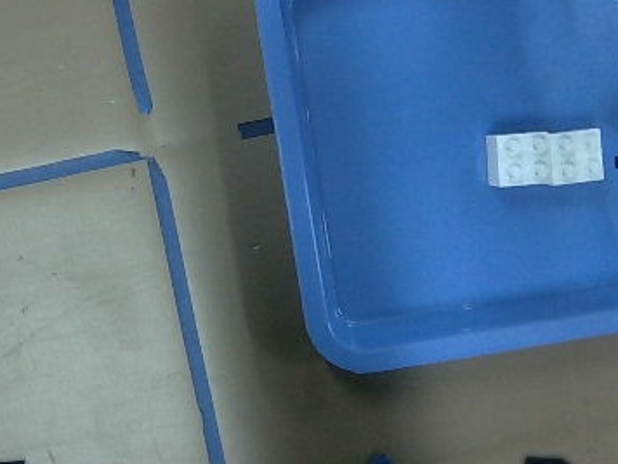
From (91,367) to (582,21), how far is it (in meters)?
0.381

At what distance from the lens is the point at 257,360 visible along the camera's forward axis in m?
0.525

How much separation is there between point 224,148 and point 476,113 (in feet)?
0.528

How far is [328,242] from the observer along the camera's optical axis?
0.519 metres

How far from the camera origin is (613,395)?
1.836 feet

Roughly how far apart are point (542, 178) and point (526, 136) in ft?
0.090

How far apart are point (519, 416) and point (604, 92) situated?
0.215 m

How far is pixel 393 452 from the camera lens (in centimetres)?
54.5

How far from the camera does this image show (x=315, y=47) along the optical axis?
502mm

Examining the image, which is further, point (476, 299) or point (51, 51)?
point (476, 299)

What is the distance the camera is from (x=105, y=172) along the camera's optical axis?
49.6 centimetres

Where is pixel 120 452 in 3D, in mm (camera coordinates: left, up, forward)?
(122, -143, 521)

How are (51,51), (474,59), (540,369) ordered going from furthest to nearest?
(540,369) → (474,59) → (51,51)

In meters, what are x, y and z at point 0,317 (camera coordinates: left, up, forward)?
(0.196, -0.055, 0.499)

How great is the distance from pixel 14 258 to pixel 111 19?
0.162 meters

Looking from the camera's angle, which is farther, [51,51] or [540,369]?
[540,369]

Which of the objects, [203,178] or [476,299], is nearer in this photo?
[203,178]

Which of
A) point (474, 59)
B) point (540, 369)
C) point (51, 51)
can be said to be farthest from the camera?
point (540, 369)

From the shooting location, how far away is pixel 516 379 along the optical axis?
1.803ft

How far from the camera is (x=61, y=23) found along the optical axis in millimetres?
481

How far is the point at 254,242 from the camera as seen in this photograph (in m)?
0.515

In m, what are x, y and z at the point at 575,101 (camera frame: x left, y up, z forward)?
(-0.168, 0.083, 0.529)

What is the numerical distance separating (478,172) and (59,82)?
10.67 inches
